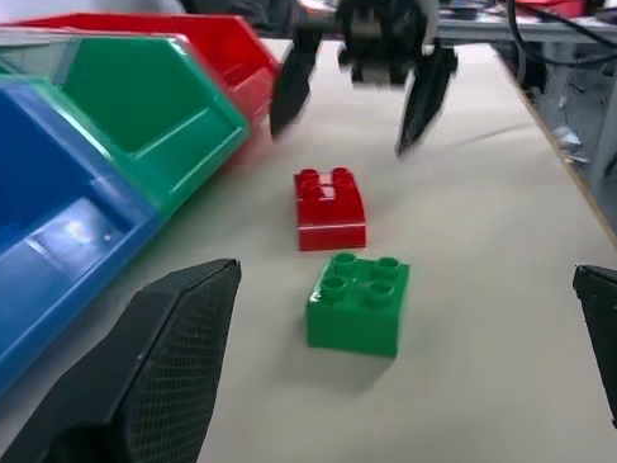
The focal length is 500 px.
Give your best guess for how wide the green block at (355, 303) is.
3.2 centimetres

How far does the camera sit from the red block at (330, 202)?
24.3 centimetres

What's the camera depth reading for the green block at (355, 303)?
17.1 centimetres

